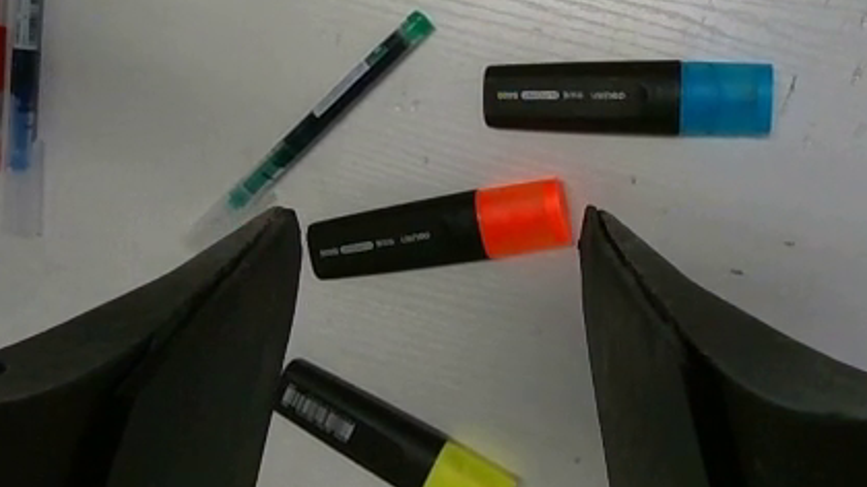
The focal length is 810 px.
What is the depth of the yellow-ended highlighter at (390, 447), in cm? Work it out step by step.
True span ≈ 2.7 cm
Edge pixels: (375, 474), (409, 415)
Span in pixels = √((409 − 375)² + (474 − 415)²) = 68 px
Depth = focal length × true span / span in pixels = 810 × 2.7 / 68 = 32.2 cm
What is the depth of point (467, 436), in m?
0.329
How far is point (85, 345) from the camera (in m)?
0.084
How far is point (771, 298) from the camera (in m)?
0.302
